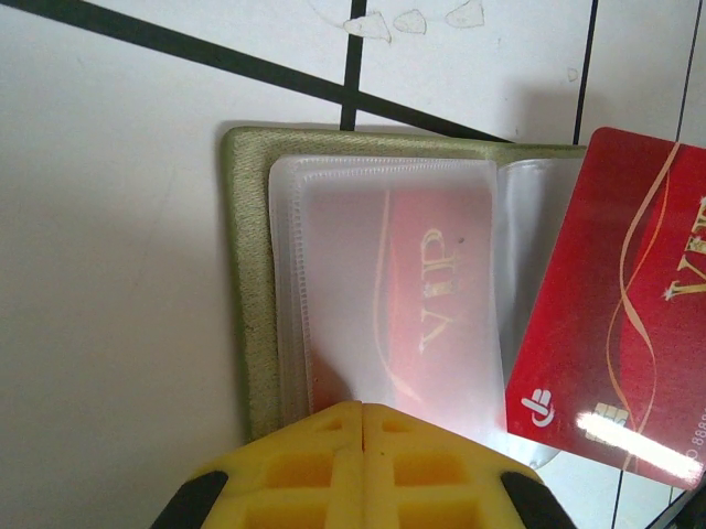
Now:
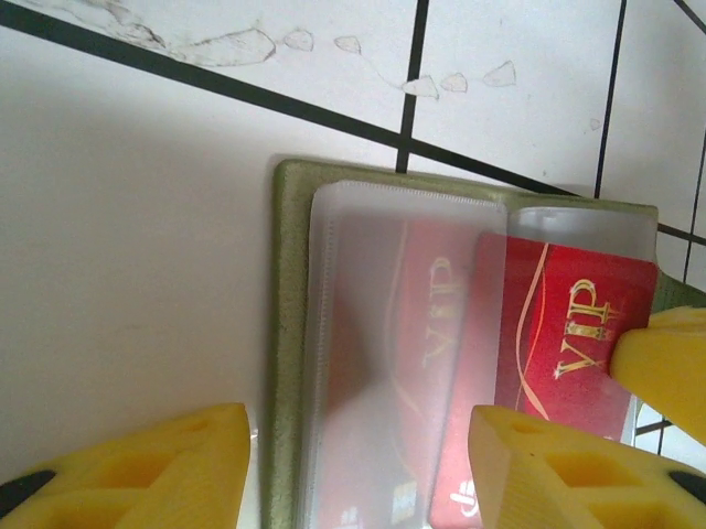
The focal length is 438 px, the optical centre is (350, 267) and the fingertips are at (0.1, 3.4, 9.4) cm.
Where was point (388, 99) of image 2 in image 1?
[327, 42]
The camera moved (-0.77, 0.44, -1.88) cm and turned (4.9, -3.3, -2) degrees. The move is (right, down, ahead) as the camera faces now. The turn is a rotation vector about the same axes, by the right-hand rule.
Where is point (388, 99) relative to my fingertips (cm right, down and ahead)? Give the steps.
In image 1: (327, 42)
Lens distortion: small
Corrected for the turn = (327, 42) rotated by (-4.9, 3.3, 2) degrees = (360, 87)
Parallax in x = 360 - 388 = -28 px
Pixels from centre = 360 - 350 = 10 px
Depth = (focal length * move right - pixels from centre * move ahead) / parallax = (438 * (-0.77) - 10 * (-1.88)) / (-28) = (-337.26 - (-18.8)) / (-28) = -318.46 / (-28) = 11.4 cm
Right of the camera = (x - centre x) * depth / focal length = (388 - 350) * 11.4 / 438 = 1.0 cm
Down from the camera = (y - centre y) * depth / focal length = (99 - 267) * 11.4 / 438 = -4.4 cm
From the fingertips = (right, down, depth) - fingertips = (1.0, -4.4, 11.4) - (0.1, 3.4, 9.4) = (0.9, -7.8, 2.0) cm
Would closing now pinch that exact spot? no
